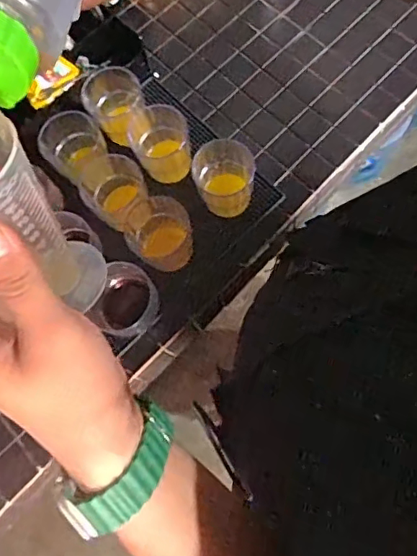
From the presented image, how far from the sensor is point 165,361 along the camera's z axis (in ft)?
2.504

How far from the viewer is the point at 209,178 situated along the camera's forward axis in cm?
73.9

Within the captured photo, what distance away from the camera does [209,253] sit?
75.1 cm

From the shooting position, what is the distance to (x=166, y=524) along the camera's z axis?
32.3 cm

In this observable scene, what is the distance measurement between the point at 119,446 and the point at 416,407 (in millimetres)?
235

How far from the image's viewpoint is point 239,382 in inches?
17.78

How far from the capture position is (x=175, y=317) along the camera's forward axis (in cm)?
76.6

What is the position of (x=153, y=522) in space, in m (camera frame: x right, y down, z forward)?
(-0.029, 0.129, 0.323)

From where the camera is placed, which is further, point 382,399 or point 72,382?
point 382,399

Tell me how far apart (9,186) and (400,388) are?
321mm

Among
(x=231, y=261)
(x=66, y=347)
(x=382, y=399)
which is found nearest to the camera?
(x=66, y=347)

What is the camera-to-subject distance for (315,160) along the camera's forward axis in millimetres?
774

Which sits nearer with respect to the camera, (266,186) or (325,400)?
(325,400)

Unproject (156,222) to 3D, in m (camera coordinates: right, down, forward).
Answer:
(-0.071, -0.080, 0.731)

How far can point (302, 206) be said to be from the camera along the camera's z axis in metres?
0.763

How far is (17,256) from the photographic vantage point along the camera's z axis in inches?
9.31

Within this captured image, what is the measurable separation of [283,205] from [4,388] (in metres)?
0.575

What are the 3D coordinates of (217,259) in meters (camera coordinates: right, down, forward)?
(0.013, -0.030, 0.747)

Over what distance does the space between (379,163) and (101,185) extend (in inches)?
44.52

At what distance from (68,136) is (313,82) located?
0.386 metres

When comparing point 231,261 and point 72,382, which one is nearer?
point 72,382

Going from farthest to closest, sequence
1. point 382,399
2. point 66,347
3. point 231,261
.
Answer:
point 231,261
point 382,399
point 66,347

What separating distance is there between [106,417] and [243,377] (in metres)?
0.197
